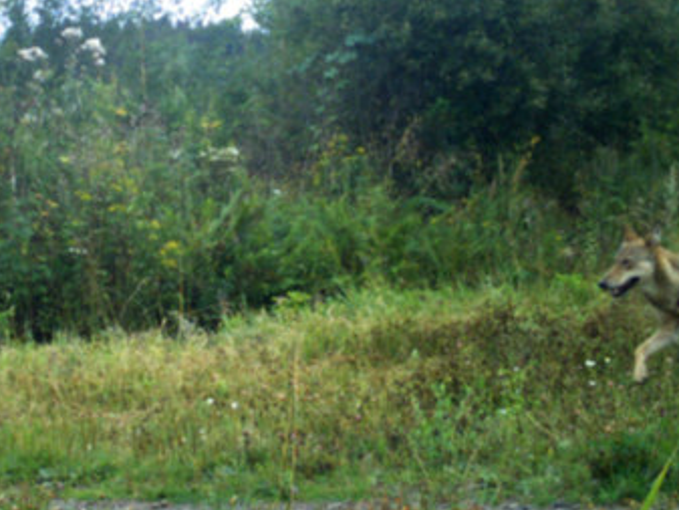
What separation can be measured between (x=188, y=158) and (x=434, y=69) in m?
4.41

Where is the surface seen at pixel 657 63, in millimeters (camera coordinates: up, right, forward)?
(2879, 4787, 16843)

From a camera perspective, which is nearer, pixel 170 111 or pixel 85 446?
pixel 85 446

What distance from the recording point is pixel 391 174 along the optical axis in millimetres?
15858

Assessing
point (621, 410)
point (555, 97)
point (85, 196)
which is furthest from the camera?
point (555, 97)

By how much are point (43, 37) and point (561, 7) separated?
53.6 feet

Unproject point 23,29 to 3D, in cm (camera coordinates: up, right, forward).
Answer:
(561, -785, 2846)

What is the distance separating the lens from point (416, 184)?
1563 cm

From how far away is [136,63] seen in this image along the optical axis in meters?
26.8

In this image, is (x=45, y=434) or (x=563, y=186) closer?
(x=45, y=434)

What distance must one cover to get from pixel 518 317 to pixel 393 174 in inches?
264

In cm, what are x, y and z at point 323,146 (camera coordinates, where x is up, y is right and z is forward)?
(165, -24, 1717)

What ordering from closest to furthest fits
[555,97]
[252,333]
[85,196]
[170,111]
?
[252,333] → [85,196] → [555,97] → [170,111]

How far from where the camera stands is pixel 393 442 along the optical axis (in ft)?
24.5

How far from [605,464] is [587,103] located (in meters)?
10.4

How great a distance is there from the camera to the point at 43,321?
11892 millimetres

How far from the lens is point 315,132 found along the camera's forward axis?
17.5m

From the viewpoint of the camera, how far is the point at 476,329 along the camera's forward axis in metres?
9.48

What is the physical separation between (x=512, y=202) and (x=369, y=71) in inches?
149

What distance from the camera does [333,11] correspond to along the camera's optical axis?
16742 millimetres

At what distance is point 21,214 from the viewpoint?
1212 cm

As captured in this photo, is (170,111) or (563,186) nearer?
(563,186)

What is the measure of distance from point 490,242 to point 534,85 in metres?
3.23
